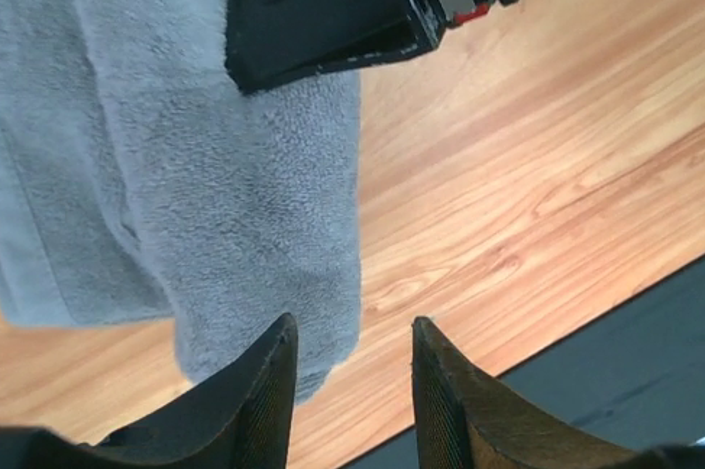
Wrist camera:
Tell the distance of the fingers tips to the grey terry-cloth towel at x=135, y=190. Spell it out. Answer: Nine centimetres
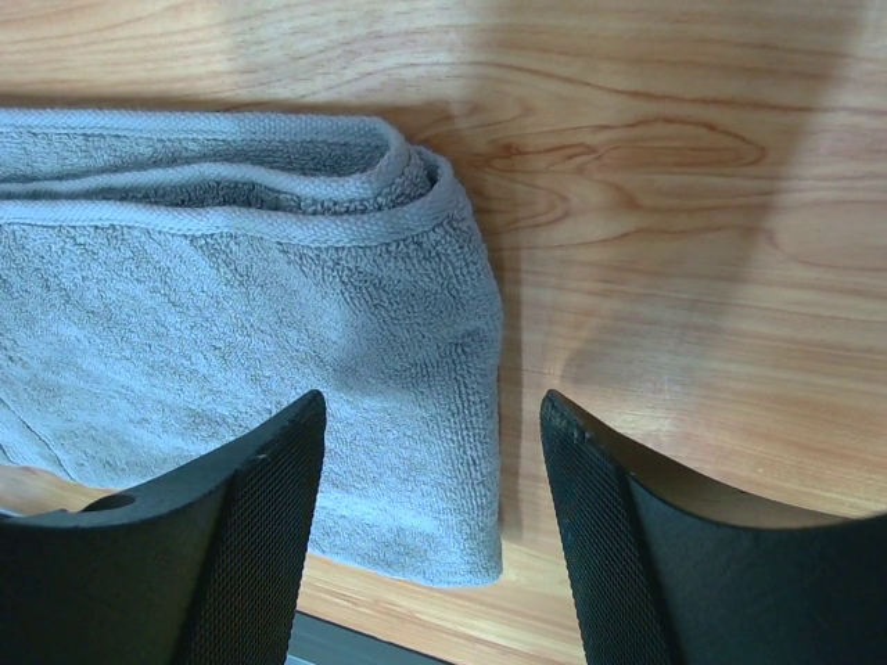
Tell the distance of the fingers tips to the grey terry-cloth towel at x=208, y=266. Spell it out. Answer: Seven centimetres
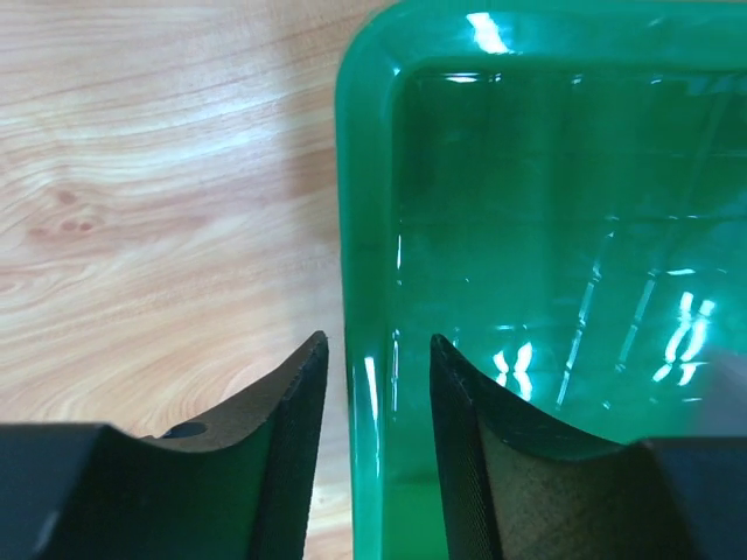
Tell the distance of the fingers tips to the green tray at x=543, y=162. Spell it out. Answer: Nine centimetres
